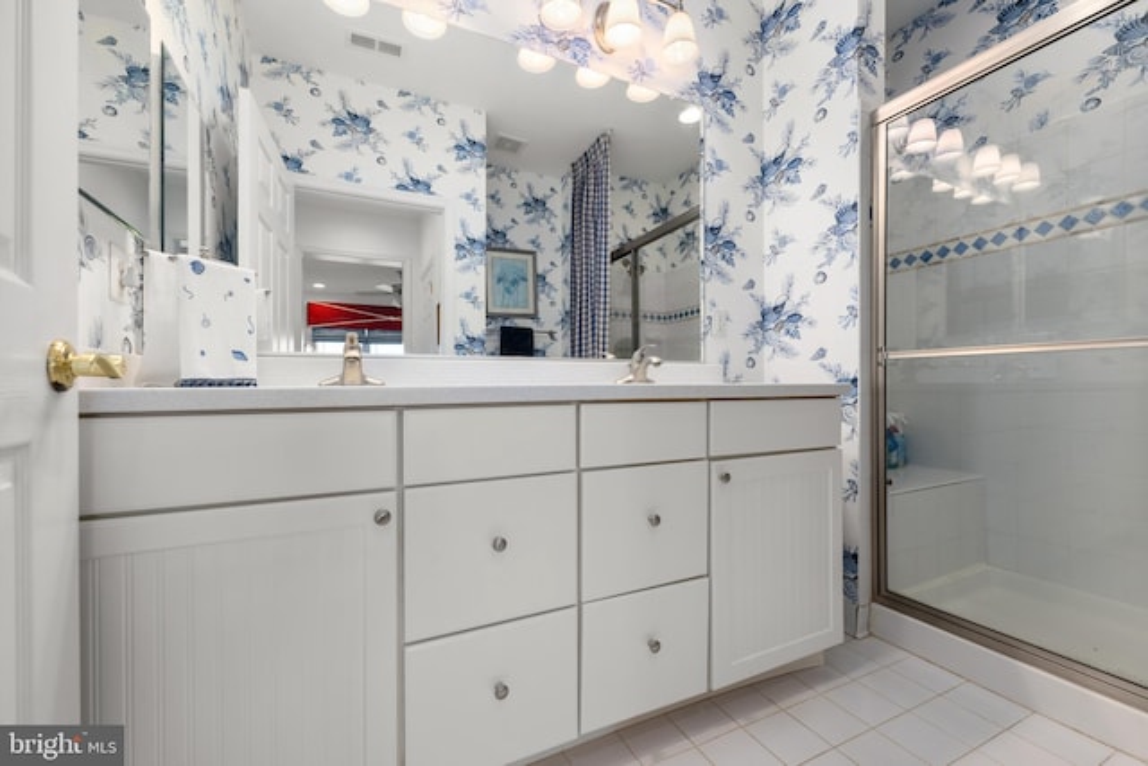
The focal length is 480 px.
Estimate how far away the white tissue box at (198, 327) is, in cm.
89.5
